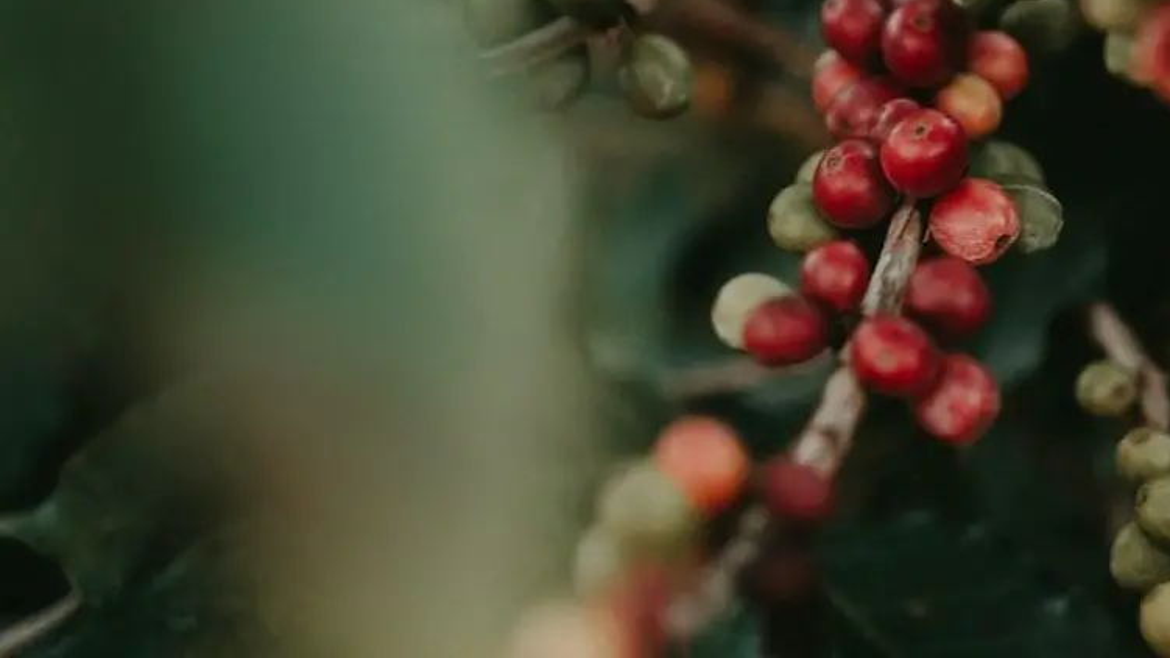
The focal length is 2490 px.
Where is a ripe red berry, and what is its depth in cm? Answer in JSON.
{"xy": [893, 356], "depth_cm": 38.9}
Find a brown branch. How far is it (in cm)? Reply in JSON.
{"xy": [812, 437], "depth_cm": 38.6}
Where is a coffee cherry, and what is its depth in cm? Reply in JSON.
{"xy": [704, 462], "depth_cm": 36.5}
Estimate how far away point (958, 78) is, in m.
0.436
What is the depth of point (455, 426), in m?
0.310
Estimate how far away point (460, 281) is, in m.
0.310
